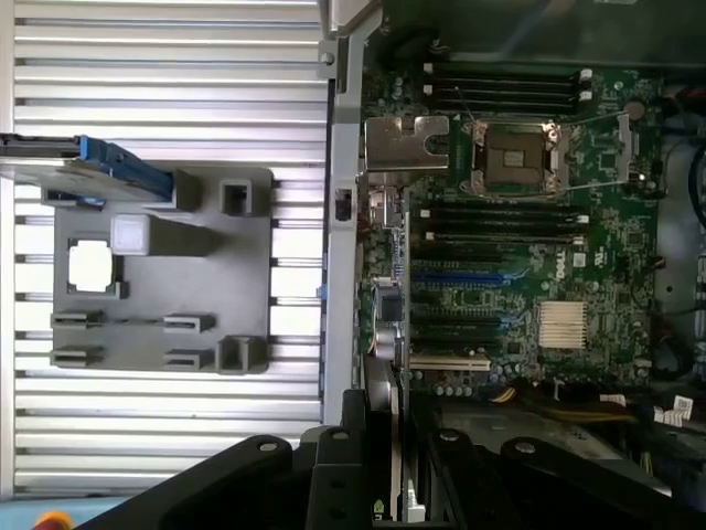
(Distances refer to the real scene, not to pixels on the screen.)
Euclidean pixel [519, 172]–pixel [629, 262] ... 136 millimetres
pixel [191, 428] depth from viewpoint ... 440 millimetres
farthest of pixel [662, 63] and pixel [275, 464] ... pixel [662, 63]
range to pixel [629, 262] ... 411 millimetres
pixel [635, 136] depth estimate ... 412 millimetres
distance from camera to pixel [644, 66] ... 407 millimetres
pixel [519, 172] camera depth ... 412 millimetres
